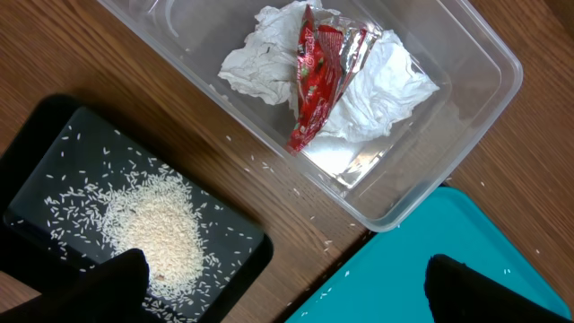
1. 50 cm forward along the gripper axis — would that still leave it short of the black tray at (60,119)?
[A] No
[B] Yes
A
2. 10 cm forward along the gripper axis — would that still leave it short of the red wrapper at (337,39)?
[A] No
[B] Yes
B
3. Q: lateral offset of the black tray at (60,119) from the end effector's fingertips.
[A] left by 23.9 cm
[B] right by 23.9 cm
A
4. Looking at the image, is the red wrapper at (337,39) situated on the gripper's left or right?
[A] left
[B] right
B
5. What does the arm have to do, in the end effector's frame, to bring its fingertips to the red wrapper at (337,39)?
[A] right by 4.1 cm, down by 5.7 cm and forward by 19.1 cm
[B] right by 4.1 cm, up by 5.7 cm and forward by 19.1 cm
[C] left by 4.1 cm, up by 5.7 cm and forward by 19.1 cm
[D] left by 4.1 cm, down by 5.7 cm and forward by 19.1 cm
B
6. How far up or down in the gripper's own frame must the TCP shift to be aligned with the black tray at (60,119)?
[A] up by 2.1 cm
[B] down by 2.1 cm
B
